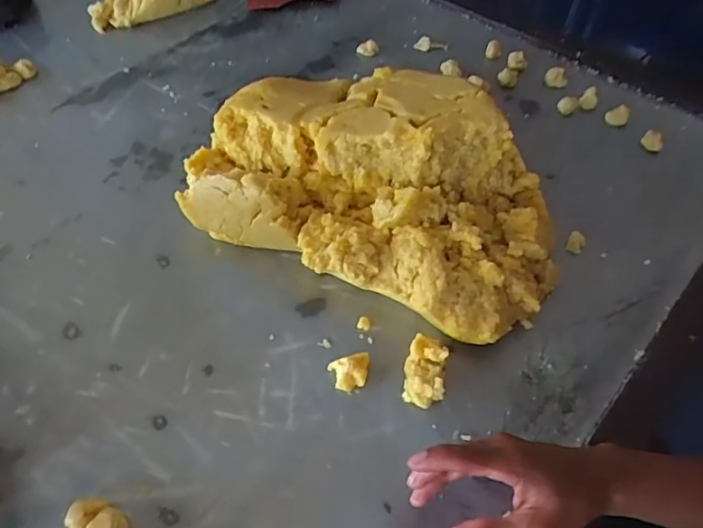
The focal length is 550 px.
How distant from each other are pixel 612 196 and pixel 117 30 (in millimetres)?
668

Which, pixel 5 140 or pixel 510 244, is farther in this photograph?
pixel 5 140

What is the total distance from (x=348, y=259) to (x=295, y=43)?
0.380 meters

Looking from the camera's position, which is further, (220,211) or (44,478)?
(220,211)

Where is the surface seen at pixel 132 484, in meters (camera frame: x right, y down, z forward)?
(-0.161, 0.162, 0.407)

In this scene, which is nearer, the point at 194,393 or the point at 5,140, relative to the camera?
the point at 194,393

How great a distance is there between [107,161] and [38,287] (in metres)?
0.164

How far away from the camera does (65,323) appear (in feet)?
1.578

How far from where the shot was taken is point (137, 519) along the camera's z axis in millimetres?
393

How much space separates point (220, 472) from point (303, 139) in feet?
0.943

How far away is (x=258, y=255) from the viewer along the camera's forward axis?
0.533 metres

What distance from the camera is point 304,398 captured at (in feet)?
1.457

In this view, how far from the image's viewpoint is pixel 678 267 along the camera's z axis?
520 millimetres

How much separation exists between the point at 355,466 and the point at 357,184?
9.31 inches

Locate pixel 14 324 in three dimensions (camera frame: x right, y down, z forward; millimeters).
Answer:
(-293, 52, 482)

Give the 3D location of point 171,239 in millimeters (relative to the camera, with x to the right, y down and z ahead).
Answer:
(-174, -24, 535)

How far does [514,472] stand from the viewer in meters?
0.330

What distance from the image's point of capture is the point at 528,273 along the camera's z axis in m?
0.480

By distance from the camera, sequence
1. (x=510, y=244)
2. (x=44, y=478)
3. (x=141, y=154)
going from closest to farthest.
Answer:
1. (x=44, y=478)
2. (x=510, y=244)
3. (x=141, y=154)

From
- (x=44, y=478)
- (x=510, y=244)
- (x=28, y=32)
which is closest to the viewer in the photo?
(x=44, y=478)

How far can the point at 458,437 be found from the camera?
0.422 meters

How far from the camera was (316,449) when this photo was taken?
418 millimetres

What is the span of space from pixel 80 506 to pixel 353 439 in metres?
0.196
